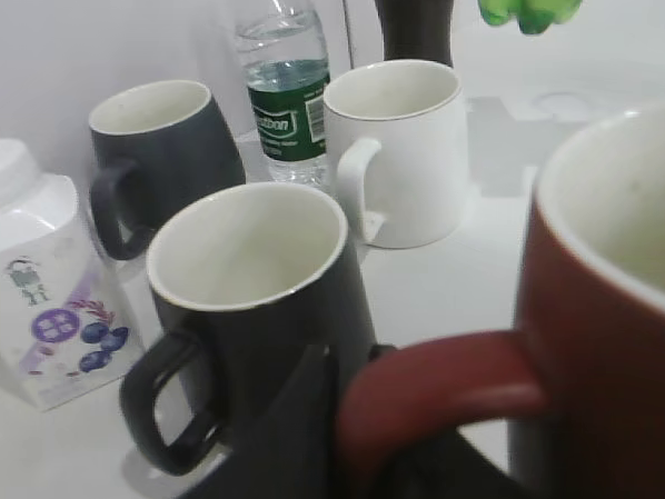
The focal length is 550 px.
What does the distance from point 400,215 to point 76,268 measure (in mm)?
173

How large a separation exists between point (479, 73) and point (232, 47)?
238 millimetres

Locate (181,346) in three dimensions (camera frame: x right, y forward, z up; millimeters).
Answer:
(-54, 198, -35)

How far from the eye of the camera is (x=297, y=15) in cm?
35.4

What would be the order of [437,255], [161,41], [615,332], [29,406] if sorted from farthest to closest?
[161,41]
[437,255]
[29,406]
[615,332]

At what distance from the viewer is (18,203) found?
0.229m

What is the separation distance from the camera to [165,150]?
1.068ft

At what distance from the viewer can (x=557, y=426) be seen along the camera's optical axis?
0.239 feet

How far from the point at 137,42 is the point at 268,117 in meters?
0.124

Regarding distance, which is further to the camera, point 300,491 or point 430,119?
point 430,119

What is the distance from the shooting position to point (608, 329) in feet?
0.201

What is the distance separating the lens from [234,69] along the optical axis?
18.55 inches

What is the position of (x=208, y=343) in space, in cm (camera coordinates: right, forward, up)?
(-4.4, 19.8, -3.4)

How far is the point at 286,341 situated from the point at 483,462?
13.1 centimetres

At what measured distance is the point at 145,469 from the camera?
0.240 meters

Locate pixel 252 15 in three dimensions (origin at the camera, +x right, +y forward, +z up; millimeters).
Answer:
(-52, 356, 153)

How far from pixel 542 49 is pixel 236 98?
1.045ft

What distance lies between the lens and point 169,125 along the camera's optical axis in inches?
12.66

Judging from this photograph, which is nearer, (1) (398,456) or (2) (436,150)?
(1) (398,456)

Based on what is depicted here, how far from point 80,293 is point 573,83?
437 millimetres

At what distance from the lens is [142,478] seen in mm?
237

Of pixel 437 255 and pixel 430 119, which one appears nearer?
pixel 430 119

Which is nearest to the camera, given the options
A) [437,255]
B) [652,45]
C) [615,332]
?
[615,332]
